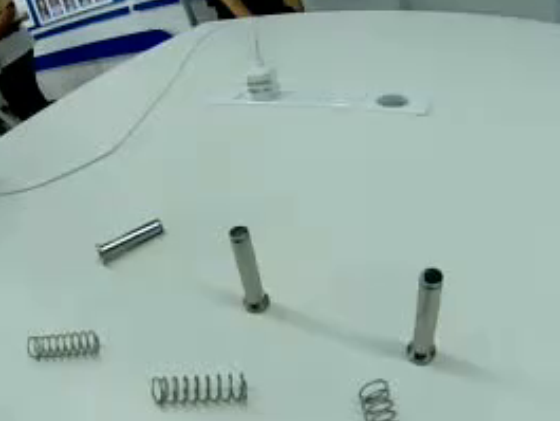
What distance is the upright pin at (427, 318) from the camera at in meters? Approximately 0.205 m
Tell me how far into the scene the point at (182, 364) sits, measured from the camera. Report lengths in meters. Approximately 0.245 m
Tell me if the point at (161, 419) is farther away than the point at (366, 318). No
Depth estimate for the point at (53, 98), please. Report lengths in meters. Approximately 3.692 m
